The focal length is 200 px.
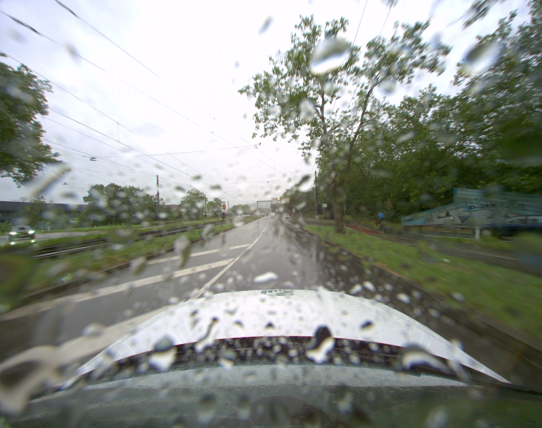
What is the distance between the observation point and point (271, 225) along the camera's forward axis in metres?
74.2

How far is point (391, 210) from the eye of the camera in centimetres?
2687

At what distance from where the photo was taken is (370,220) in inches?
1189

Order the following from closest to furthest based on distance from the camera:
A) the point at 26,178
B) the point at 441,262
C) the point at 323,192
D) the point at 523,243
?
the point at 441,262, the point at 523,243, the point at 26,178, the point at 323,192

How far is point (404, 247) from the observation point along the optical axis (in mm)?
8126

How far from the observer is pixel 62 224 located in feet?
153

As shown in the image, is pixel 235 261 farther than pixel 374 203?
No

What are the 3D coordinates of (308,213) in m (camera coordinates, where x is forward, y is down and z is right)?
(60.67, 0.35, 10.03)

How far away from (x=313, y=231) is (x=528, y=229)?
1192 cm

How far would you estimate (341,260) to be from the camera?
11.4m

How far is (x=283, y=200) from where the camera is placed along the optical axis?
243 ft

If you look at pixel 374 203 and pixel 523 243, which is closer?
pixel 523 243

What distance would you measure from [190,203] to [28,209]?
40464 mm

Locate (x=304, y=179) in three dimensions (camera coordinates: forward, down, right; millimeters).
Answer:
(61056, -9825, 8987)

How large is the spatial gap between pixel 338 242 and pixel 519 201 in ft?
54.7

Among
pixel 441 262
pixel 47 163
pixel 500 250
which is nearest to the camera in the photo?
pixel 441 262

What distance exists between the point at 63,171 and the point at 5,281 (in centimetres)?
2381

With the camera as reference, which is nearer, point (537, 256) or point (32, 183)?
point (537, 256)

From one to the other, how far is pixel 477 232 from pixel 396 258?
12704 mm

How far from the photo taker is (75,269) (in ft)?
16.1

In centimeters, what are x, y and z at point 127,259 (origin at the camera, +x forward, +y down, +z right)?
(635, 143, -462)

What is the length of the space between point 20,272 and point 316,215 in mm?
50188

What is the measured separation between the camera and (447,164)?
23329 millimetres
